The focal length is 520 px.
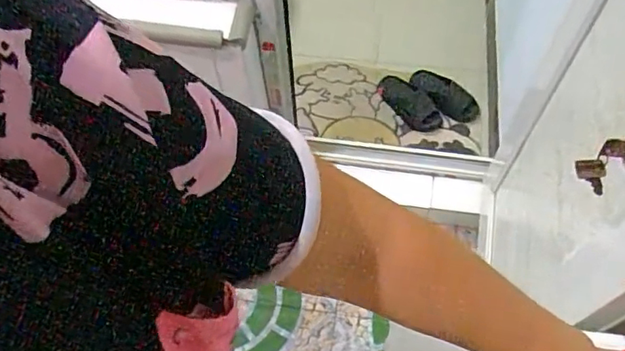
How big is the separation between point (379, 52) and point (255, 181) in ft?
4.963

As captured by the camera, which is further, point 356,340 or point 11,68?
point 356,340

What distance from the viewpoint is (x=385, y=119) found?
5.495 feet

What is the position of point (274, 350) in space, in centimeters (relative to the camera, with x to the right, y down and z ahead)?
(-9.6, 43.9, 131.1)

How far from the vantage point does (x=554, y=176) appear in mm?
1262

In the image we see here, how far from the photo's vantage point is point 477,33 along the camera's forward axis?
1.565 meters

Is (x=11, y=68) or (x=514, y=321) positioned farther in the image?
(x=514, y=321)

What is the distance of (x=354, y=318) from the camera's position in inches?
51.48

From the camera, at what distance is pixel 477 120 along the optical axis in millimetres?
1586

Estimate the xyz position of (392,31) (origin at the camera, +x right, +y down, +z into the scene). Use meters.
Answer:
(0.260, -0.468, 1.695)

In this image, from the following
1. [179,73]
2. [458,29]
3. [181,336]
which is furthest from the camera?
[458,29]

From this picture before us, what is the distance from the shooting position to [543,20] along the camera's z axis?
52.06 inches

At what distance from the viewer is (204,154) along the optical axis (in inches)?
9.44

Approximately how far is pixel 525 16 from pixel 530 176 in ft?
1.369

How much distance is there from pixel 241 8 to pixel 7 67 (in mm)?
868

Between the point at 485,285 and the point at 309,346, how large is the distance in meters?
1.022

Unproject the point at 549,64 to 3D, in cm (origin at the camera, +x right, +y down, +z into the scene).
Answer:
(63.9, -29.9, 140.8)

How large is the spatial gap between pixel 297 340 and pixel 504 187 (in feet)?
2.143

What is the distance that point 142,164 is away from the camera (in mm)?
214

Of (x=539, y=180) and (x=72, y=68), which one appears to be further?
(x=539, y=180)

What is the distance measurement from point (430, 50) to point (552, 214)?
65.8 centimetres

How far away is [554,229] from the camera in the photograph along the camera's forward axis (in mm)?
1289

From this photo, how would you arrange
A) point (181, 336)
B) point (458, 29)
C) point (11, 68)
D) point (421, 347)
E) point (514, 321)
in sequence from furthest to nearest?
point (458, 29) → point (421, 347) → point (514, 321) → point (181, 336) → point (11, 68)
